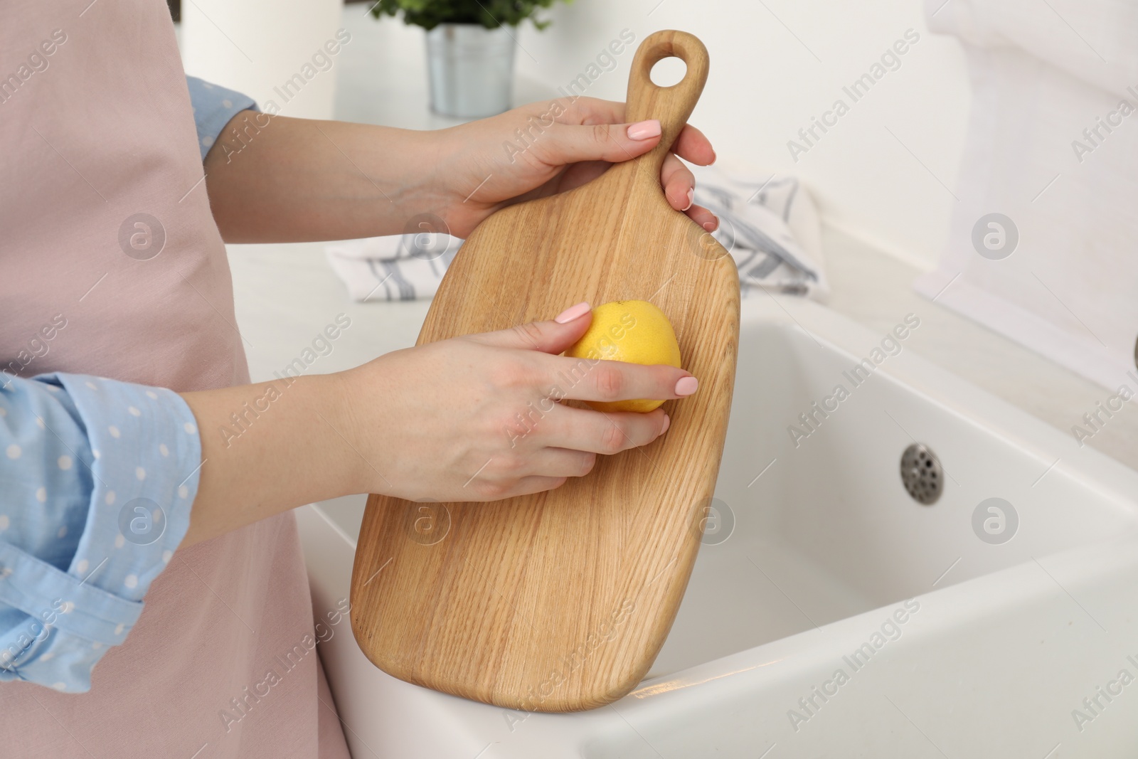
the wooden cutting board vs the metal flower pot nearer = The wooden cutting board
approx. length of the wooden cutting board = 37 cm
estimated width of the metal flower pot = 10 cm
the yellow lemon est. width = 6 cm
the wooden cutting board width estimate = 17 cm
